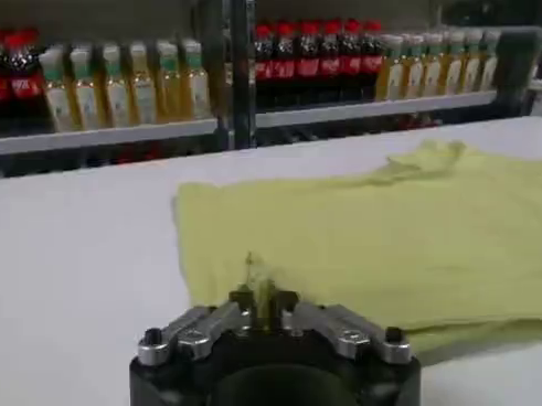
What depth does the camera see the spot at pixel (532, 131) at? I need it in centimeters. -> 67.9 cm
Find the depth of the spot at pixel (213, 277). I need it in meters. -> 0.278 m
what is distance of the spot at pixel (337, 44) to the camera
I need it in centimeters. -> 110.8 cm
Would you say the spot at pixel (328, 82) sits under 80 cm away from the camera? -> No
